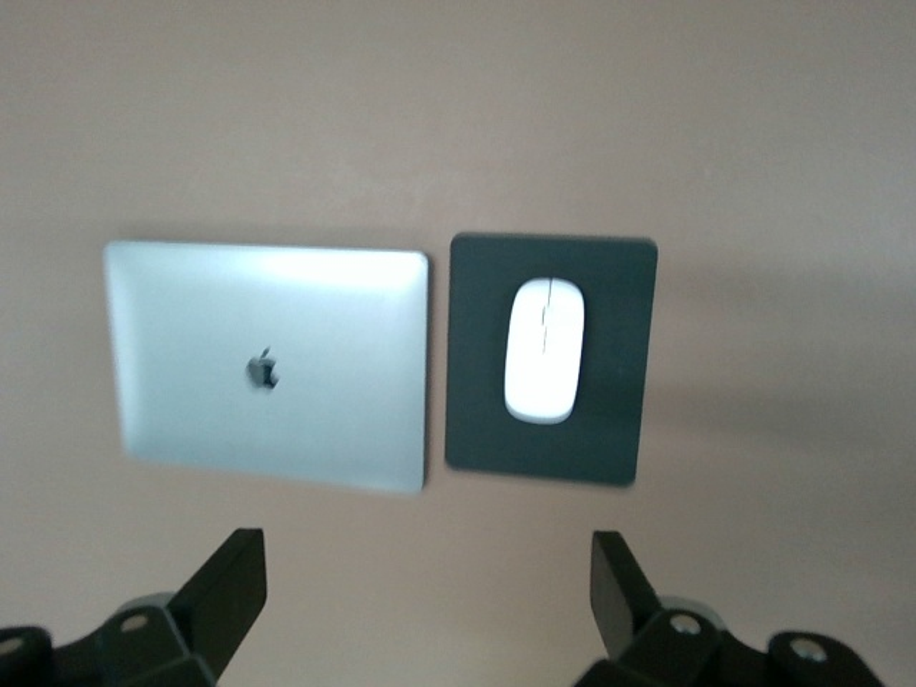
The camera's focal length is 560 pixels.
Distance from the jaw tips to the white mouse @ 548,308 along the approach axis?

That'd be 0.279 m.

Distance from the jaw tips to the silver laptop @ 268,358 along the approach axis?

That'd be 0.334 m.

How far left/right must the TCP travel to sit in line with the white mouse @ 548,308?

Best guess: 0.078 m right.

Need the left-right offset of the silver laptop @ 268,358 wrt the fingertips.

From here, 0.164 m left.

